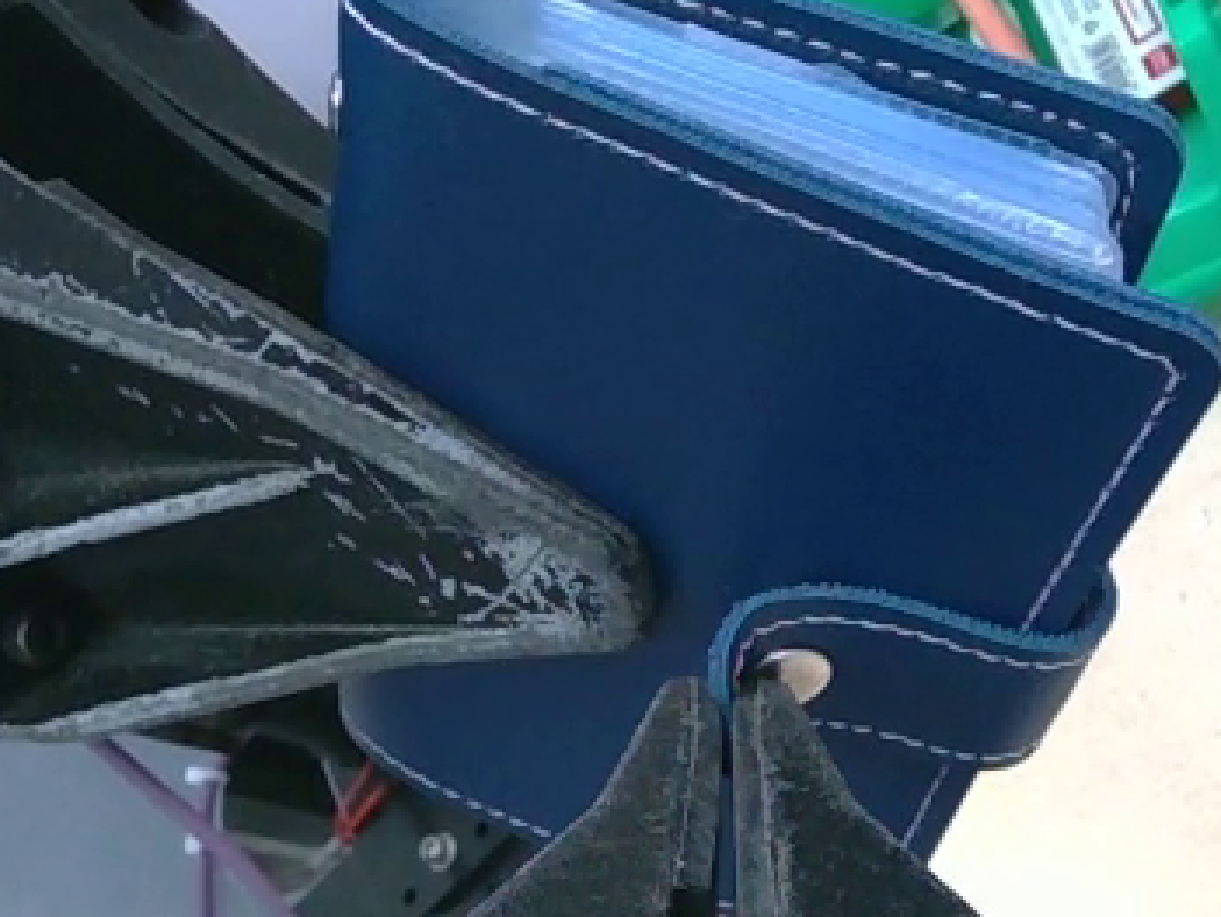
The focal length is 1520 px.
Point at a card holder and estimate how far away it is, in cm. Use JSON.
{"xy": [873, 406], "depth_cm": 12.8}
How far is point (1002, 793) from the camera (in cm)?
44.5
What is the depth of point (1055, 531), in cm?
13.1
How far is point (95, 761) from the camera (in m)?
0.70
